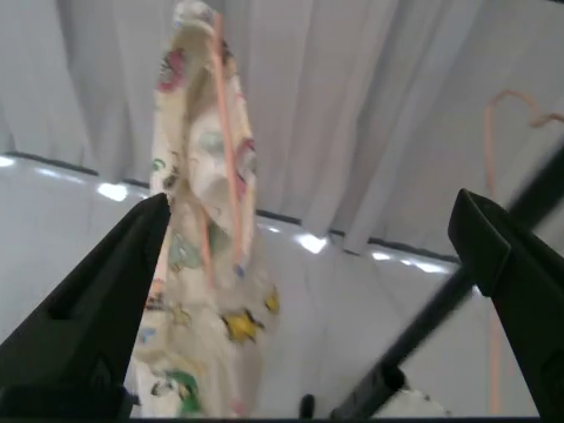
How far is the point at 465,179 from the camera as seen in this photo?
1.18 m

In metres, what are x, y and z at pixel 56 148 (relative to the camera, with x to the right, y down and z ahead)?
(-0.849, -0.238, 1.428)

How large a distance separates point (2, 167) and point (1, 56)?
448mm

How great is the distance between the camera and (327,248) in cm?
141.3

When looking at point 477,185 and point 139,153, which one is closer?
point 477,185

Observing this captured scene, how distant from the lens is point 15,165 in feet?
4.79

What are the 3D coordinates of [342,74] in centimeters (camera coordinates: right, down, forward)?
(16.6, -37.8, 104.9)

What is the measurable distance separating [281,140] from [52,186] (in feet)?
2.91

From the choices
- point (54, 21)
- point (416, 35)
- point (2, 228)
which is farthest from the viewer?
point (2, 228)

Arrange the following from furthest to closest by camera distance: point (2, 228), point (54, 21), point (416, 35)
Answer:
point (2, 228) → point (54, 21) → point (416, 35)

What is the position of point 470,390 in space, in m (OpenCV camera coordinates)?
(0.582, 0.554, 1.167)

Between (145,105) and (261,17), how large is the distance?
19.36 inches

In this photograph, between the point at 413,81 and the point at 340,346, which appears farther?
the point at 340,346

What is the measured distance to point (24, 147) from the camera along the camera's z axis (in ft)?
4.76

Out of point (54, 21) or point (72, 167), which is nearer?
point (54, 21)

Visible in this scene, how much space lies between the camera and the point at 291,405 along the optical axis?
3.453 ft

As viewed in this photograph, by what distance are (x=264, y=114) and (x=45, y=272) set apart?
855 millimetres

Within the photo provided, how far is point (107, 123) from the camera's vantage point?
1291 millimetres

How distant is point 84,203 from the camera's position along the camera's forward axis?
1.39 meters

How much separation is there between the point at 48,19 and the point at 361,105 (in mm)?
908

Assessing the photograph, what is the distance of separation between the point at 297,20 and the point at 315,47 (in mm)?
82

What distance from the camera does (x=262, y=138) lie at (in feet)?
4.09

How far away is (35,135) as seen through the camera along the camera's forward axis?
1.41 meters
